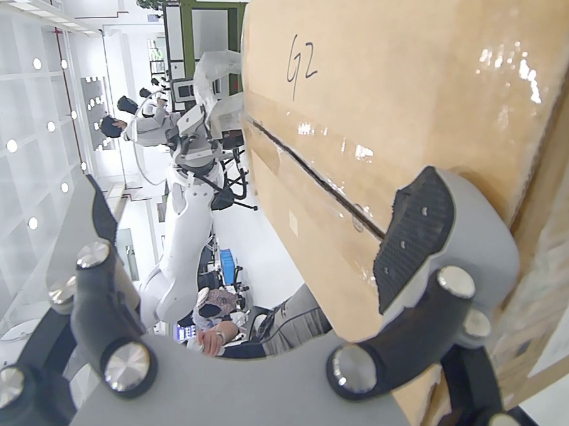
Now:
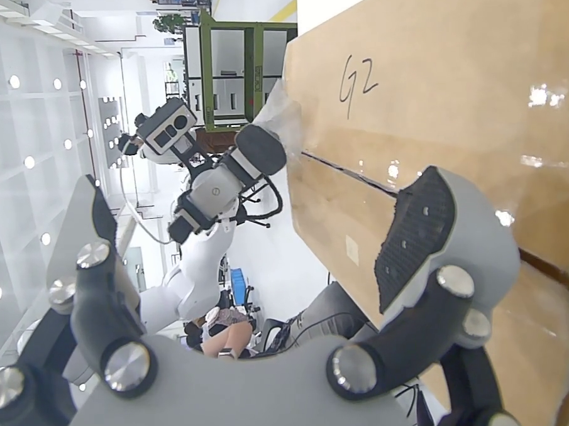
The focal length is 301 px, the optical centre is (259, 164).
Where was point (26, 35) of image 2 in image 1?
[2, 12]
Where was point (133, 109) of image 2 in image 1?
[117, 89]
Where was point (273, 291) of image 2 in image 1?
[261, 272]
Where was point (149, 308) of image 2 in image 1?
hidden
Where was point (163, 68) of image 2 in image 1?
[148, 46]
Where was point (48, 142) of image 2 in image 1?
[31, 125]
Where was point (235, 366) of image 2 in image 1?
on the gripper
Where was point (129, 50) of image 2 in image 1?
[111, 27]
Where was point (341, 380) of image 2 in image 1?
on the gripper
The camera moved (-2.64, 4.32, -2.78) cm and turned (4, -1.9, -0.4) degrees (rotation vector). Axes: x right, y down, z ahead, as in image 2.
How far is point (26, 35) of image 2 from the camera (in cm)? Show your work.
Same point in image 1: (2, 12)
Lens distortion: too large to triangulate
Depth ≈ 509.6 cm
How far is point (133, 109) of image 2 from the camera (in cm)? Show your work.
Same point in image 1: (117, 89)
Lens distortion: small
Without the rotation = (117, 89) rotated by (-4, 1.9, 0.4) degrees = (131, 111)
Disparity in x = 131 − 133 = -2 px, too small to triangulate
Depth ≈ 634.8 cm
